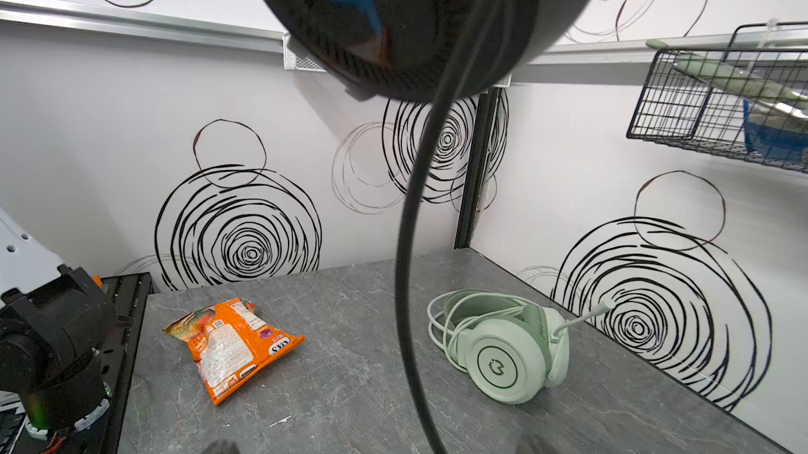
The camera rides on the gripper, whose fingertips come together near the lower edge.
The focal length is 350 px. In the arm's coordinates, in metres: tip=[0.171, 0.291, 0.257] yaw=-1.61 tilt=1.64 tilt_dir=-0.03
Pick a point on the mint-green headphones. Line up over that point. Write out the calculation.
Mint-green headphones: at (503, 337)
Going straight down, the gripper lands: below the image
Gap right in the image ≈ 0.171 m
Gap up in the image ≈ 0.279 m
Image right, in the arm's axes = (cos(yaw), sin(yaw)) = (cos(-1.61), sin(-1.61)) = (-0.039, -0.999)
Image up, in the arm's axes = (-sin(yaw), cos(yaw)) = (0.999, -0.039)
Move = gap right × image right + gap up × image up = 0.171 × (-0.039, -0.999) + 0.279 × (0.999, -0.039) = (0.272, -0.182) m
Target = tip + move = (0.171, 0.291) + (0.272, -0.182) = (0.443, 0.109) m
Length of the move = √(0.272² + (-0.182)²) = 0.327 m
Lined up already (within 0.02 m)? 0.327 ≥ 0.02, so no
